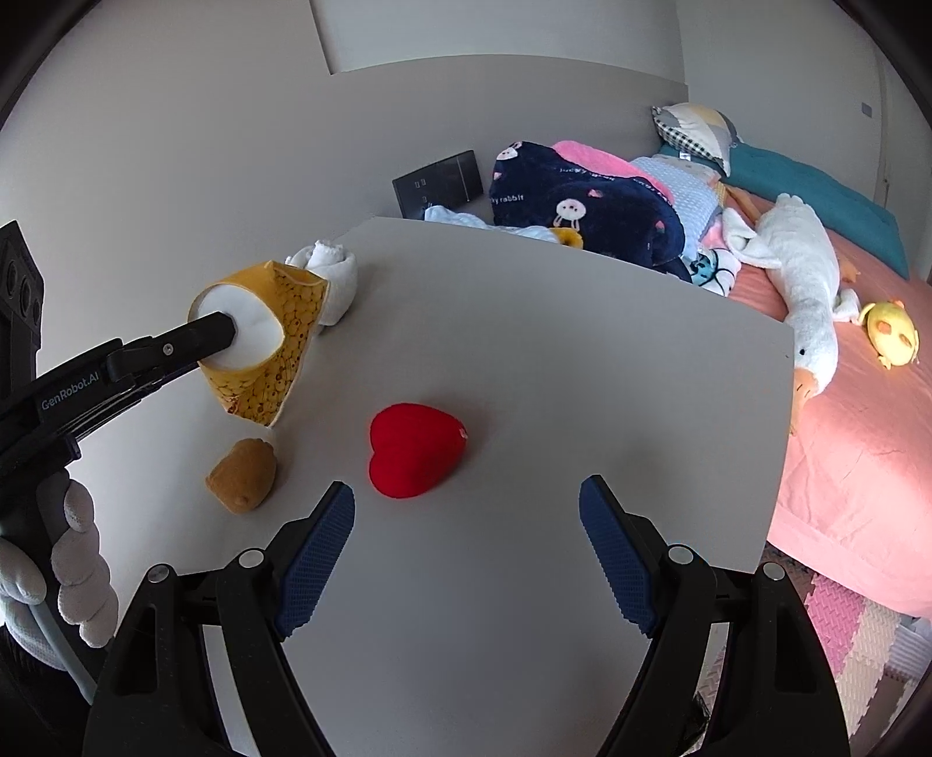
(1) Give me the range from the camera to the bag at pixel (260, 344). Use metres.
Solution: It's roughly 0.152m from the lens.
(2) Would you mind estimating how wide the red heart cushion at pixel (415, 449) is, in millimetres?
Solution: Looks like 43mm.
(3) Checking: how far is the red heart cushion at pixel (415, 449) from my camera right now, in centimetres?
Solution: 15.6cm from the camera.
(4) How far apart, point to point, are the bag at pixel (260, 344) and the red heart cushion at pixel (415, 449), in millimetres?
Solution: I get 92mm.
